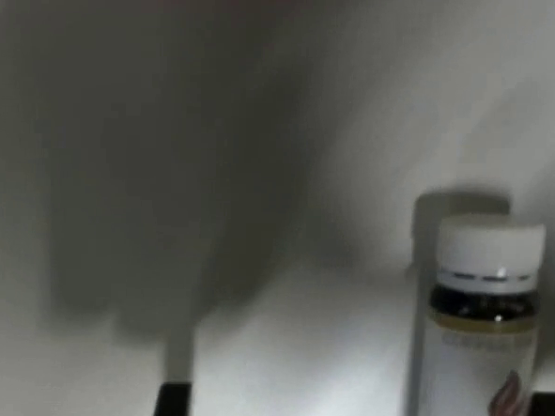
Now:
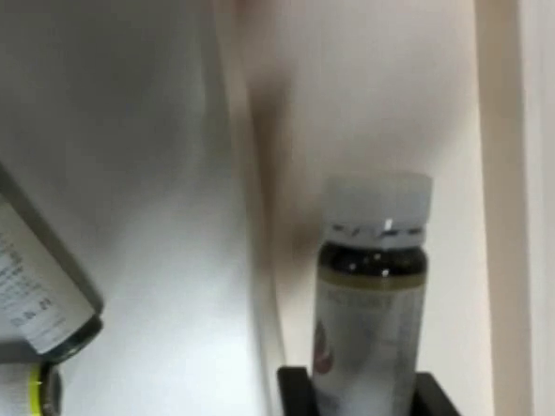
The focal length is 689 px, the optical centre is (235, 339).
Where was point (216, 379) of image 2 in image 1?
out of view
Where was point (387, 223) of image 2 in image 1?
moved
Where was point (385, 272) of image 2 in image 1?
moved
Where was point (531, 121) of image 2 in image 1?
out of view
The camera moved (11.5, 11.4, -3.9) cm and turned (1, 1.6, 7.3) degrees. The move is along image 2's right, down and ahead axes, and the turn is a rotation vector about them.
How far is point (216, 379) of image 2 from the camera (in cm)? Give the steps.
Match in image 1: out of view, so can't triangulate
Depth by eye ≈ 26.0 cm
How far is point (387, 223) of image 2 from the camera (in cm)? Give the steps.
Match in image 1: it moved, so can't triangulate
Depth by eye ≈ 15.2 cm
